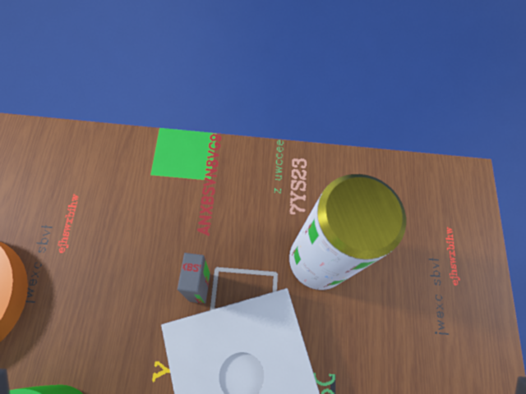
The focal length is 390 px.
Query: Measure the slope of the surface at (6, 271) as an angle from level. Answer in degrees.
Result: ~0 degrees
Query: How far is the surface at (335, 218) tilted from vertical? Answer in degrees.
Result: ~90 degrees
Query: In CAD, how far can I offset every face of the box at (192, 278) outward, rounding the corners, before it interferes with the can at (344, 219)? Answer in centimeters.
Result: ~7.0cm
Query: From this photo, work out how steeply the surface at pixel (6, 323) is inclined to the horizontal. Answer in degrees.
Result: ~90 degrees
